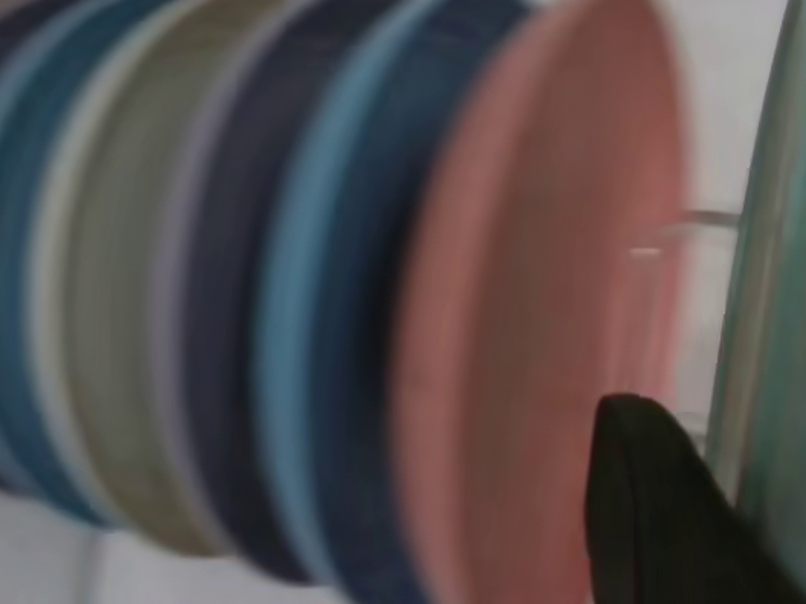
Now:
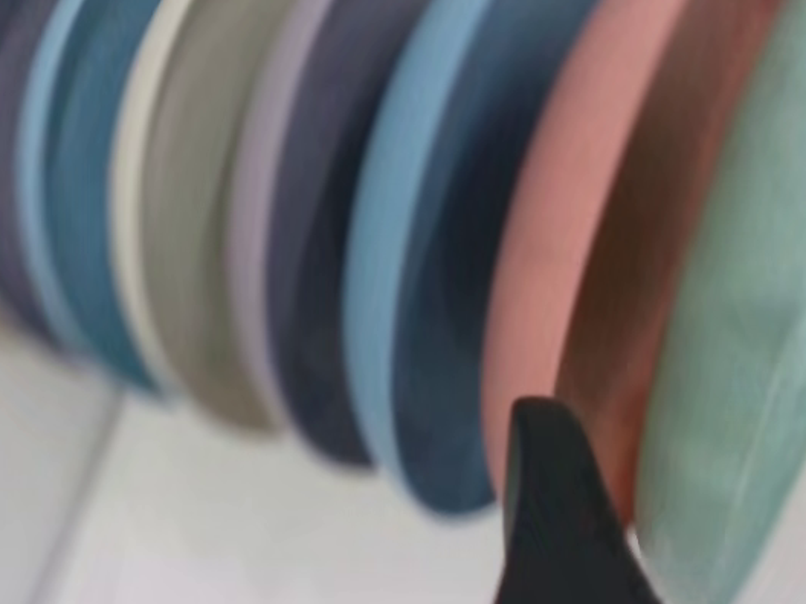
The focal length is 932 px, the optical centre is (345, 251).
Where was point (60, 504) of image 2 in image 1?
out of view
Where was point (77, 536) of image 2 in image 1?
out of view
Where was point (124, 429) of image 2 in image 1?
[101, 555]
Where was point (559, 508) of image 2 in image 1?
on the gripper
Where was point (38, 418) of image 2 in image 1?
[17, 555]
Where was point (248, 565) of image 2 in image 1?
out of view
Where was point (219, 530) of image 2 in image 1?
out of view
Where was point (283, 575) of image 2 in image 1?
out of view
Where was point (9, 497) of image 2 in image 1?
out of view
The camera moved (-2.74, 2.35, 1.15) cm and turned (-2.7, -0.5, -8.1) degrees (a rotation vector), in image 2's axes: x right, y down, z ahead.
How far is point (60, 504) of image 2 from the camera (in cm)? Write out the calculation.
In image 1: out of view, so can't triangulate
Depth by eye ≈ 50.1 cm
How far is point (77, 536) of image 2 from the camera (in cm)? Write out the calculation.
In image 1: out of view, so can't triangulate
Depth by eye ≈ 49.1 cm
